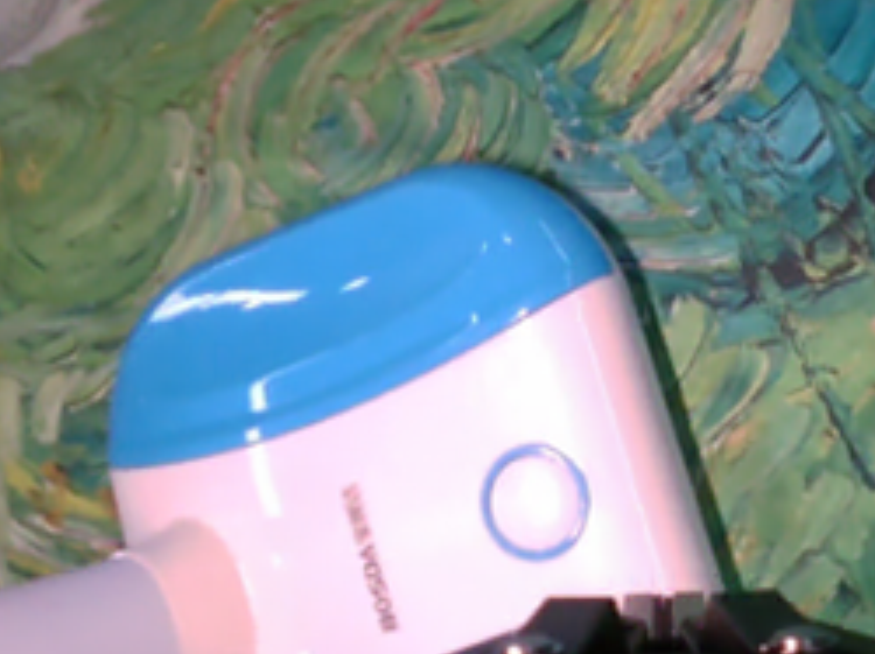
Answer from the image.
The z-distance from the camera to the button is fourteen inches.
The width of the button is one inch.
